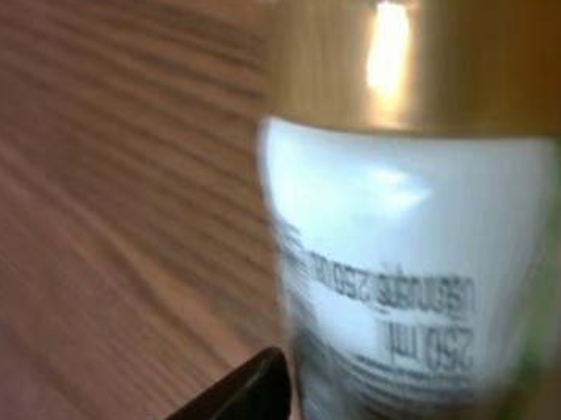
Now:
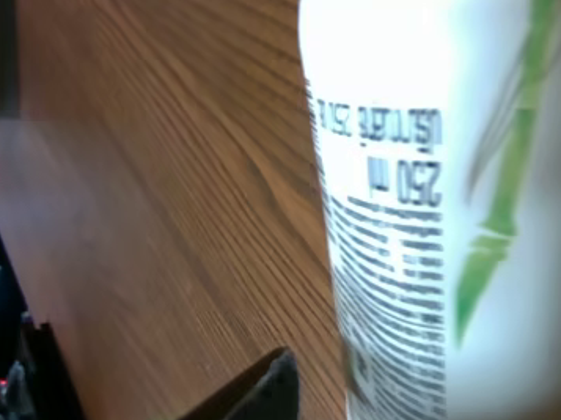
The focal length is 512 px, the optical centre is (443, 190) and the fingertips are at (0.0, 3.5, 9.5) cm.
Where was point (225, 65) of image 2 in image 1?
[66, 142]
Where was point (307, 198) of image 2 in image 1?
[191, 286]
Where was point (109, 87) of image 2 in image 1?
out of view
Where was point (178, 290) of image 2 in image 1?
[16, 397]
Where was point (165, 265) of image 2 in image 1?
out of view
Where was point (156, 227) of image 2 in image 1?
out of view
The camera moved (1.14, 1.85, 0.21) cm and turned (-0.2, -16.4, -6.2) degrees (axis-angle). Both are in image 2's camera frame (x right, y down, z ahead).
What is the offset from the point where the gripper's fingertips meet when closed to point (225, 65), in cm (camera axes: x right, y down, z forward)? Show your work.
Same point in image 1: (66, 142)
Lens distortion: small
Without the rotation = (66, 142) rotated by (0.2, 16.4, 6.2) degrees = (263, 120)
Parallax in y = 120 - 65 = 55 px
Pixels from centre = 120 - 190 = -70 px
Depth = (focal length * move down - pixels from centre * move ahead) / parallax = (512 * 1.85 - (-70) * 0.21) / 55 = (947.2 - (-14.7)) / 55 = 961.9 / 55 = 17.5 cm
Right of the camera = (x - centre x) * depth / focal length = (225 - 443) * 17.5 / 512 = -7.5 cm
Down from the camera = (y - centre y) * depth / focal length = (65 - 190) * 17.5 / 512 = -4.3 cm
From the fingertips = (right, down, depth) - fingertips = (-7.5, -4.3, 17.5) - (0.0, 3.5, 9.5) = (-7.5, -7.8, 8.0) cm
If I closed now, would that point be between the fingertips? no
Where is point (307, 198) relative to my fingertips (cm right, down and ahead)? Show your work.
Same point in image 1: (191, 286)
Lens distortion: small
Without the rotation = (191, 286) rotated by (0.2, 16.4, 6.2) degrees = (347, 258)
Parallax in y = 258 - 198 = 60 px
Pixels from centre = 258 - 190 = 68 px
Depth = (focal length * move down - pixels from centre * move ahead) / parallax = (512 * 1.85 - 68 * 0.21) / 60 = (947.2 - 14.28) / 60 = 932.92 / 60 = 15.5 cm
Right of the camera = (x - centre x) * depth / focal length = (307 - 443) * 15.5 / 512 = -4.1 cm
Down from the camera = (y - centre y) * depth / focal length = (198 - 190) * 15.5 / 512 = 0.2 cm
From the fingertips = (right, down, depth) - fingertips = (-4.1, 0.2, 15.5) - (0.0, 3.5, 9.5) = (-4.1, -3.3, 6.0) cm
If I closed now, would that point be between the fingertips? no
